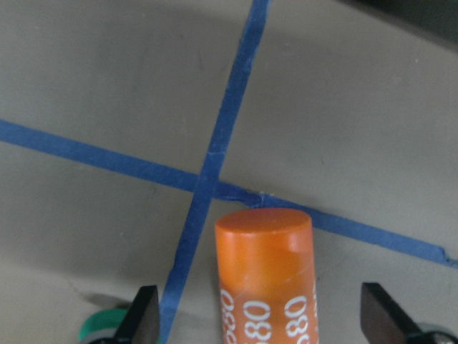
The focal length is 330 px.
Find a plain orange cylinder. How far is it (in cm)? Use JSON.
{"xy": [265, 245], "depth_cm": 14.0}
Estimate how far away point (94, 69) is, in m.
0.168
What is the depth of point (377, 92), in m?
0.185
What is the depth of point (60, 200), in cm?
17.1
